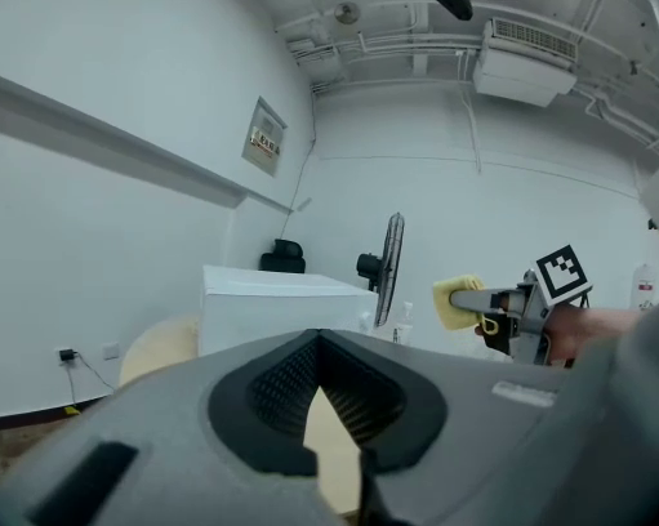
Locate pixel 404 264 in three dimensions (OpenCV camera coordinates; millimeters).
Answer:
(669, 25, 1704)

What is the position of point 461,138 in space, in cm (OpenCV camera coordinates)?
(131.0, -116.3, 147.3)

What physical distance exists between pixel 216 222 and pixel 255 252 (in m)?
0.437

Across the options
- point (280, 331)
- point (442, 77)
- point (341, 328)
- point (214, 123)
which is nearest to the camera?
point (280, 331)

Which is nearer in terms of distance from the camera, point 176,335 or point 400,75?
point 176,335

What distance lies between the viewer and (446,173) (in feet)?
5.081

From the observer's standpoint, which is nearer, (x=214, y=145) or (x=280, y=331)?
(x=280, y=331)

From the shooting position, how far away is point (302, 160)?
1.906 metres

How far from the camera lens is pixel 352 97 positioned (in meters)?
1.763

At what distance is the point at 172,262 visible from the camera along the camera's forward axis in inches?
38.77

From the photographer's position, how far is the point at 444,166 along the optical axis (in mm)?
1551

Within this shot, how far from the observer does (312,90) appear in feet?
5.792

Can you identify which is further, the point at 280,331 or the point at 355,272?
the point at 355,272

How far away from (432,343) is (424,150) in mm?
1810

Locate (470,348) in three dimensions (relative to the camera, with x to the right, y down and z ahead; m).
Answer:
(1.270, 0.806, 1.533)

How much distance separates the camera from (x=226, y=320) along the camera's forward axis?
32.7cm

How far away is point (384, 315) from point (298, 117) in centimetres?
200.0

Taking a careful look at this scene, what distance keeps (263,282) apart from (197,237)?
0.988 m

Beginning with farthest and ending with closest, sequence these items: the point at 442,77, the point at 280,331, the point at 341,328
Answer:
the point at 442,77 > the point at 341,328 > the point at 280,331

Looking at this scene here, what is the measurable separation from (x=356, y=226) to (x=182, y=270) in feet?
4.860

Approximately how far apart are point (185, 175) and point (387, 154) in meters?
1.760

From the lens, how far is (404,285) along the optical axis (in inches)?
67.14

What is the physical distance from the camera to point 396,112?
164.5 cm
